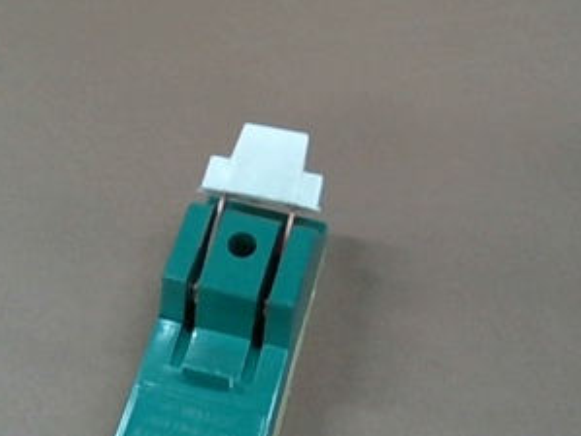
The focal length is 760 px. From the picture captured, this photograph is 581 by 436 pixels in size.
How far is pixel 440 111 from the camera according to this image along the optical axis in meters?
0.320

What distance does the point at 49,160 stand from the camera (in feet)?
0.990

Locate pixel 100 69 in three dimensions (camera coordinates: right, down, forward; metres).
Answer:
(-0.082, -0.064, 0.328)

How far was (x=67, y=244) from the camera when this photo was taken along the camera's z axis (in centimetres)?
28.2

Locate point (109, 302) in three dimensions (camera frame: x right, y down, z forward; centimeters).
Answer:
(-6.5, 3.1, 27.0)

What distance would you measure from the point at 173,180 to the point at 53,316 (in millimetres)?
71

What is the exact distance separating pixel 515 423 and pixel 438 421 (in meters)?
0.026

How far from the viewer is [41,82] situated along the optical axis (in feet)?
1.058

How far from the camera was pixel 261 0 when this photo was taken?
352mm

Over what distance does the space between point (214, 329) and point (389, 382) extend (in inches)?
2.63

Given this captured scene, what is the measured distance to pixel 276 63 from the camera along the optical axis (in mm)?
332

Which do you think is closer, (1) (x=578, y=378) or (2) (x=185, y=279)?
(2) (x=185, y=279)

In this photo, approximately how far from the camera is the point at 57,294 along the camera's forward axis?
0.271 meters

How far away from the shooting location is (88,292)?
0.891 feet

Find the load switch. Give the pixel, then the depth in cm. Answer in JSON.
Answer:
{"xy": [220, 403], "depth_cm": 22.0}

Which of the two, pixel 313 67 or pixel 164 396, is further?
pixel 313 67

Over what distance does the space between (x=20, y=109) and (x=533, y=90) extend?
0.218 m

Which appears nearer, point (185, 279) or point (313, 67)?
point (185, 279)
